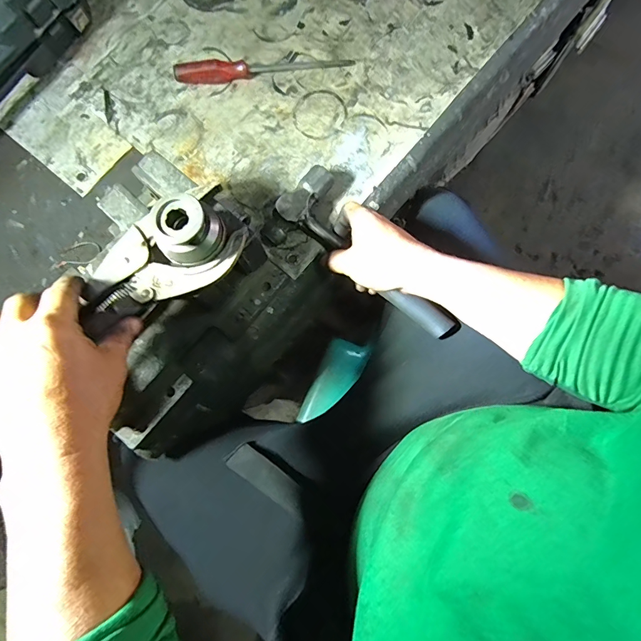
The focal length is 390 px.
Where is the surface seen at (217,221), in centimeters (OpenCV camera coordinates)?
(-9.3, -8.9, 35.5)

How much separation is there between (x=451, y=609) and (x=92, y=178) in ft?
1.861

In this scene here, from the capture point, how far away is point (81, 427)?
0.266m

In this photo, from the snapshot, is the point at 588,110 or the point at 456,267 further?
the point at 588,110

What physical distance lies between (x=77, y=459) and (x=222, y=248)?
201 mm

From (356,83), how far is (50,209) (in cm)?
41.9

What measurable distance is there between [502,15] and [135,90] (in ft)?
1.630

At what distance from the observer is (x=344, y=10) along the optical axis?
53.5cm

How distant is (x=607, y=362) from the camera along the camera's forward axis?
0.327 m

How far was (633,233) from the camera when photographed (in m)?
1.049

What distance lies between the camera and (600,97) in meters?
1.081

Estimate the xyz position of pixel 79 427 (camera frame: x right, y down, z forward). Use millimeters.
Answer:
(-161, 72, 264)

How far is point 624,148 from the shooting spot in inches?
42.75

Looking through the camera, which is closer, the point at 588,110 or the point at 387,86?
the point at 387,86

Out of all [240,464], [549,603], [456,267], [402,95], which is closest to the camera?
[549,603]

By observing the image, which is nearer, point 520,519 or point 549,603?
point 549,603

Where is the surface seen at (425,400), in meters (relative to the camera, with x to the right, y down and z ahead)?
(0.118, 0.090, 0.441)

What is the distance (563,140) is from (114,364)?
1.245 metres

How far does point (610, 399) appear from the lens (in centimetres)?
34.0

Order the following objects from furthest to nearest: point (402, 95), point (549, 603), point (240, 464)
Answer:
point (402, 95) → point (240, 464) → point (549, 603)

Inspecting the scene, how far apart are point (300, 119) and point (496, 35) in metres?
0.285

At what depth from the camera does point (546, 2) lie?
53.8cm

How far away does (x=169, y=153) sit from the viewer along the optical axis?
0.500m
